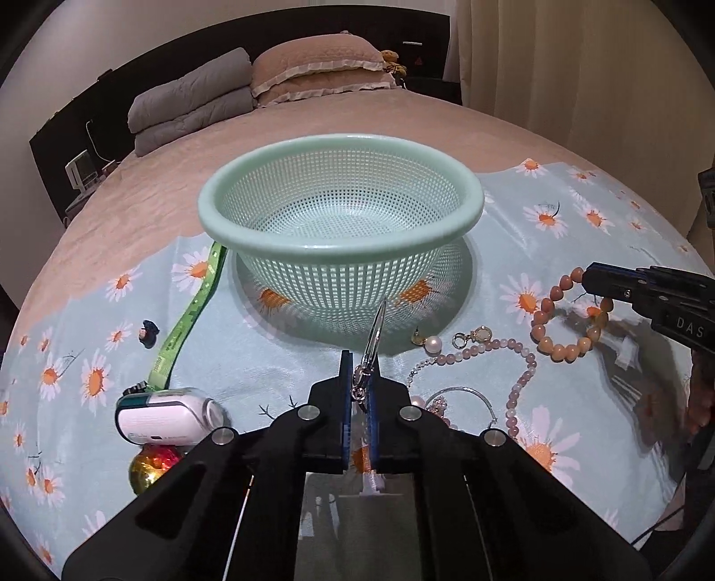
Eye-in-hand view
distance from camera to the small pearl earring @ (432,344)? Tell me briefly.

Roughly 17.6 centimeters from the viewpoint.

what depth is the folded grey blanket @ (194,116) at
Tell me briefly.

Depth: 87.3 centimeters.

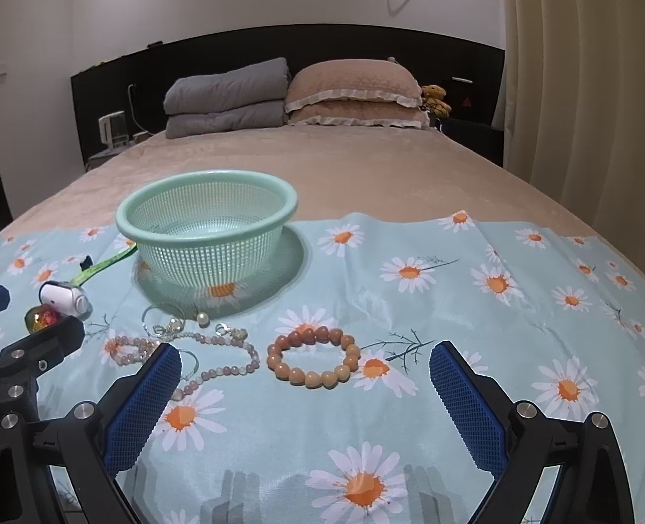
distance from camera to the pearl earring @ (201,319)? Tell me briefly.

Roughly 27.1 centimeters from the viewpoint.

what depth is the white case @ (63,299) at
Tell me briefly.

Depth: 24.8 centimeters.

